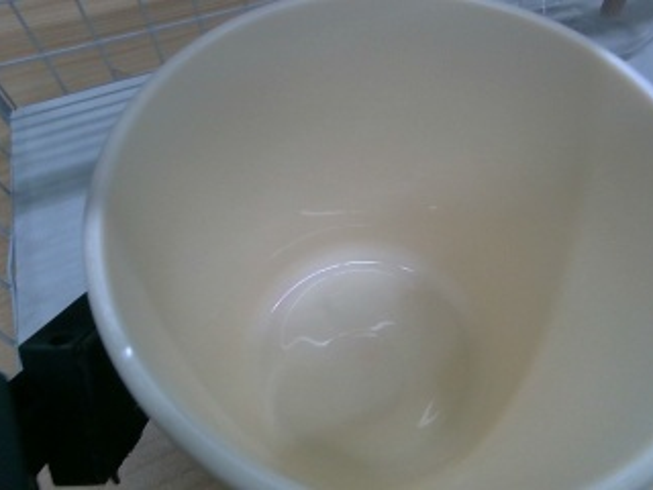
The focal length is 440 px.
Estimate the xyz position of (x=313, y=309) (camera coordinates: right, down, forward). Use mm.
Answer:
(-4, 18, 125)

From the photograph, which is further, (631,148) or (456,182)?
(456,182)

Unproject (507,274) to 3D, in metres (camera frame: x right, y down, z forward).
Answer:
(0.043, 0.007, 0.104)

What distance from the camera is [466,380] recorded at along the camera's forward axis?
0.109 metres

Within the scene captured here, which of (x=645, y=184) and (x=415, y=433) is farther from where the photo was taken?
(x=415, y=433)

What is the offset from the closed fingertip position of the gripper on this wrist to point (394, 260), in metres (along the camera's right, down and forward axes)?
(0.009, -0.003, 0.016)

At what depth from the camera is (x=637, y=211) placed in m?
0.079

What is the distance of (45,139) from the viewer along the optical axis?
0.205 metres

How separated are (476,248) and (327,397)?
0.054 m

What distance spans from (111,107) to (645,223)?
223 mm

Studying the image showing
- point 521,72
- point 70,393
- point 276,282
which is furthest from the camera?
point 276,282

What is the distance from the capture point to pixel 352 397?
112 mm

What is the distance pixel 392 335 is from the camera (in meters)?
0.120

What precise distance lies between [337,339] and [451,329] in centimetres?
3.1

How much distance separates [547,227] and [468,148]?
0.025m

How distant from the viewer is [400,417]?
0.108m

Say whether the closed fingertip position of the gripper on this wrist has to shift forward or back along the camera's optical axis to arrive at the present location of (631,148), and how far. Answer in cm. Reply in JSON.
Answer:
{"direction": "back", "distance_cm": 3.4}

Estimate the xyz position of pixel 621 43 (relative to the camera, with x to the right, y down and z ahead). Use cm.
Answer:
(14.8, -10.1, 22.0)

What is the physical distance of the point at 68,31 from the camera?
28.4cm

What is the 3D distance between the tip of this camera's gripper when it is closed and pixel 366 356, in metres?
0.022

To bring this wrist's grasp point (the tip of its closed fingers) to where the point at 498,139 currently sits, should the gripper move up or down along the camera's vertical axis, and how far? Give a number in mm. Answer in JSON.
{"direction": "up", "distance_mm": 31}

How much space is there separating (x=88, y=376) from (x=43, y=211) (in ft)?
0.473

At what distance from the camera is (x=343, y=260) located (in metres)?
0.131

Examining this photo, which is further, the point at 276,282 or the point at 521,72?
the point at 276,282

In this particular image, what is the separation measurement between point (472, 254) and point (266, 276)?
54mm

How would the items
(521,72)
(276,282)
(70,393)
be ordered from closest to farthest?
1. (70,393)
2. (521,72)
3. (276,282)

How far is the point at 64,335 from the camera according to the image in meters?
0.068
